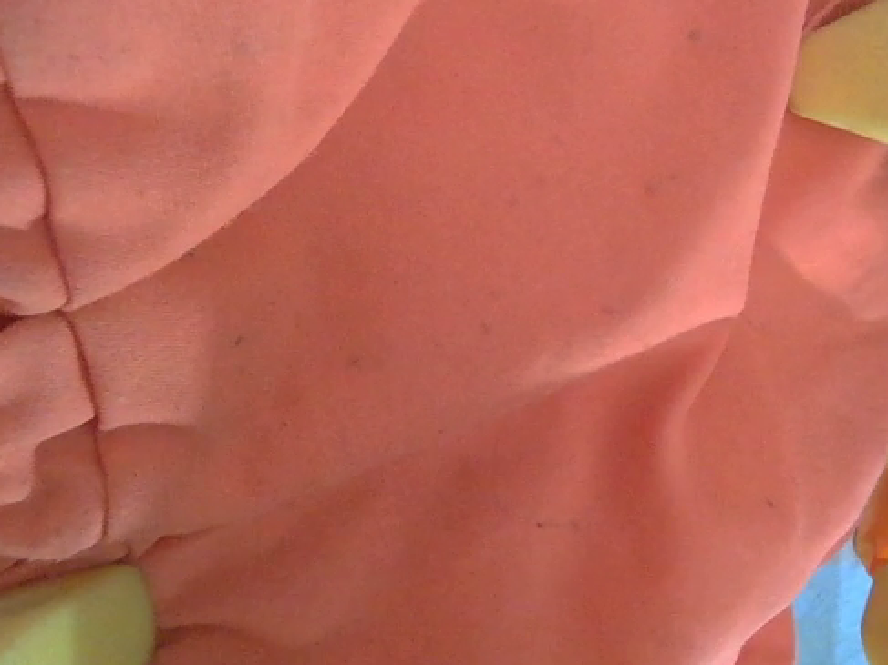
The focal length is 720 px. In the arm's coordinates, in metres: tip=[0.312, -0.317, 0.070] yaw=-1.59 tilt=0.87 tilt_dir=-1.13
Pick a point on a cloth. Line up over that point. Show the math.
Cloth: pixel (407, 286)
Where the gripper would land: (446, 578)
Gap right in the image ≈ -0.003 m
Gap up in the image ≈ 0.041 m
Image right, in the arm's axes = (cos(yaw), sin(yaw)) = (cos(-1.59), sin(-1.59)) = (-0.019, -1.000)
Image up, in the arm's axes = (-sin(yaw), cos(yaw)) = (1.000, -0.019)
Move = gap right × image right + gap up × image up = -0.003 × (-0.019, -1.000) + 0.041 × (1.000, -0.019) = (0.041, 0.002) m
New position = tip + move = (0.312, -0.317) + (0.041, 0.002) = (0.353, -0.315) m
Length of the move = √(0.041² + 0.002²) = 0.041 m
Lined up already (within 0.02 m)? 0.041 ≥ 0.02, so no
